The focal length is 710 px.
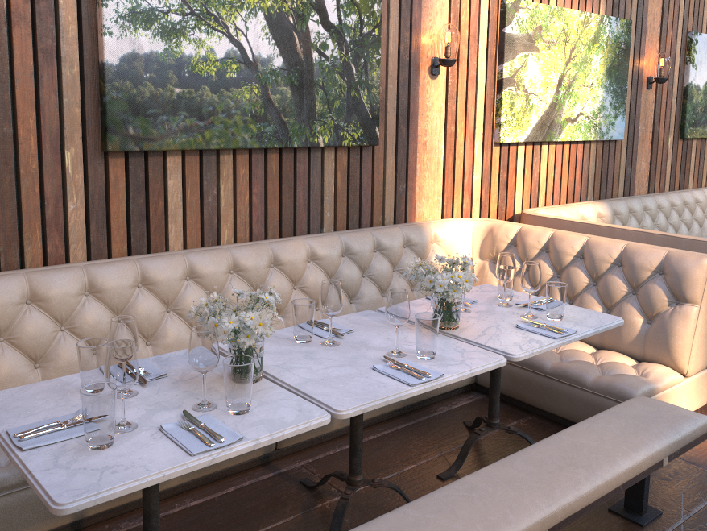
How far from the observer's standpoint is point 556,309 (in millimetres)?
3070

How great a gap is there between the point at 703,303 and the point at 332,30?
2.42m

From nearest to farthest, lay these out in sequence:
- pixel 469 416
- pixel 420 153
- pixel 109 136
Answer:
pixel 109 136, pixel 469 416, pixel 420 153

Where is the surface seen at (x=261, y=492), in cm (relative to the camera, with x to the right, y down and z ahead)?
(-38, 93, 300)

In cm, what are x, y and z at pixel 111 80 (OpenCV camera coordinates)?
(-109, -83, 318)

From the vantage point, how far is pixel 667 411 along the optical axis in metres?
2.86

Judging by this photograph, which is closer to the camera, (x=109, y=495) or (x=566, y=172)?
(x=109, y=495)

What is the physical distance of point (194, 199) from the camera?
11.9ft

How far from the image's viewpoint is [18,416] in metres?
2.10

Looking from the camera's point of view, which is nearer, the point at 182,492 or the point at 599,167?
the point at 182,492

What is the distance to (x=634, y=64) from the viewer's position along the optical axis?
19.7 feet

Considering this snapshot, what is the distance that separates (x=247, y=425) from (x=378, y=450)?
1.43 meters

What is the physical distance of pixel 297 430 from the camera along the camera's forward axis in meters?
2.06

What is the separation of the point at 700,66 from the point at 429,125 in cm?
365

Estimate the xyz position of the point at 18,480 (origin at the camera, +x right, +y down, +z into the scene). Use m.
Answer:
(-1.16, 0.74, 2.54)

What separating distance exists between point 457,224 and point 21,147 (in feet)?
8.70

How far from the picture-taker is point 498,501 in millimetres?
2199

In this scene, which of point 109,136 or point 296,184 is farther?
point 296,184

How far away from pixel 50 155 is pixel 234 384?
1663mm

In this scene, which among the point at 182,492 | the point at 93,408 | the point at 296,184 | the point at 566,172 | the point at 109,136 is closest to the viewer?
the point at 93,408

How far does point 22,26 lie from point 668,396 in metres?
3.39

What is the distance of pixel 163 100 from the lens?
11.0ft

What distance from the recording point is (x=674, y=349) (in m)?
3.60
